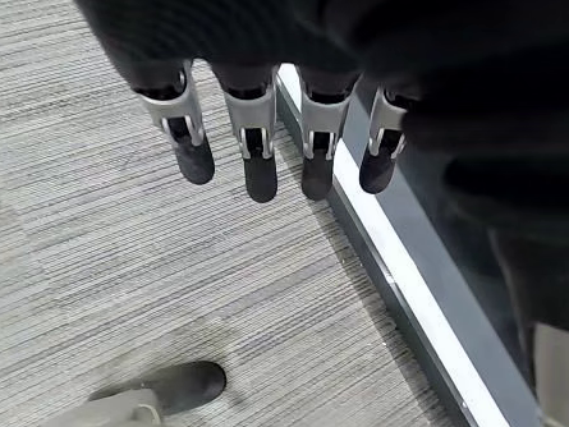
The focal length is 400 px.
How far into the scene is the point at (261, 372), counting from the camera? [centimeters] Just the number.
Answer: 54.6
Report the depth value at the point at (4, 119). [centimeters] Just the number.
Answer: 60.1
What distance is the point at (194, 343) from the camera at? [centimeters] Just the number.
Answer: 54.3
